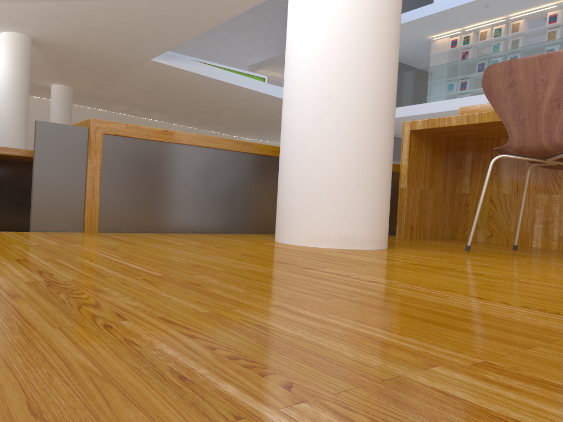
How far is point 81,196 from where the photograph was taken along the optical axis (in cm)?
175

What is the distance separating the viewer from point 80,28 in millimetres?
7125

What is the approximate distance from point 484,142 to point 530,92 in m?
1.00

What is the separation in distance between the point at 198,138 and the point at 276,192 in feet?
1.54

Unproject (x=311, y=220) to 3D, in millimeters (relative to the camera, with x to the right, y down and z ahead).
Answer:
(103, 33, 1678)

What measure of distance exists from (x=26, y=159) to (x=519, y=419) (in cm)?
374

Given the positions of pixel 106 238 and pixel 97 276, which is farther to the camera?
pixel 106 238

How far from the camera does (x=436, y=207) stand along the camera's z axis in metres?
2.64

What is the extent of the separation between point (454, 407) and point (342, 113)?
54.6 inches

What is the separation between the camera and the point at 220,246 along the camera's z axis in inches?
59.1

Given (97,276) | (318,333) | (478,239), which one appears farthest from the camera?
(478,239)

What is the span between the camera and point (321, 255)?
1.41 meters

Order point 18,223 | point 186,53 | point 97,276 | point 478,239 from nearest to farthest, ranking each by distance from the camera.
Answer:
point 97,276
point 478,239
point 18,223
point 186,53

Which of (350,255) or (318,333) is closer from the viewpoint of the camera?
(318,333)

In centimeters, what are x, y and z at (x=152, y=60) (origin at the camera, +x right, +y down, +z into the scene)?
(-226, -263, 852)

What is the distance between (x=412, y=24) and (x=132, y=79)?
5.96 metres

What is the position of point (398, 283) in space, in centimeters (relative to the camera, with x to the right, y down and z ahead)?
(22, 14, 94)

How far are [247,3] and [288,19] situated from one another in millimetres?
4943

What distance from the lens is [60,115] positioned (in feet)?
33.5

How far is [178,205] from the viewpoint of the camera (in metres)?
1.98

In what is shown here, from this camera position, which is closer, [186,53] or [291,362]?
[291,362]

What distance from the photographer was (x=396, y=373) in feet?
1.37

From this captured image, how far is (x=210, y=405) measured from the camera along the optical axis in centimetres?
33
